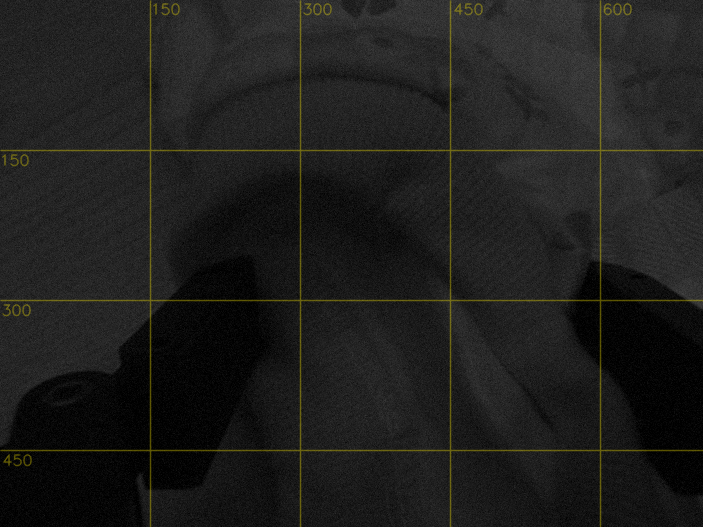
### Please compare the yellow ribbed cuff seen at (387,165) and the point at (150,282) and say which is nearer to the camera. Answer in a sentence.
The yellow ribbed cuff seen at (387,165) is the nearer one.

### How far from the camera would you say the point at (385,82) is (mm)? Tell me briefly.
Close to 72 millimetres.

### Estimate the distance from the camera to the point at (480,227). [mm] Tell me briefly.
Estimated at 70 millimetres.

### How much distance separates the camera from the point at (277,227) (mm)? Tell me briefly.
Maybe 85 millimetres.

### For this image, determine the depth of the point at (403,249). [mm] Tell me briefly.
77 millimetres, roughly.

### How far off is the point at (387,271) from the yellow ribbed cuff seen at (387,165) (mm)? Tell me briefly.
Somewhere around 20 millimetres.

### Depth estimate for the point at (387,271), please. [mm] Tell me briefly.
Roughly 82 millimetres.

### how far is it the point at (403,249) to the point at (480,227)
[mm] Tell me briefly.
Close to 13 millimetres.

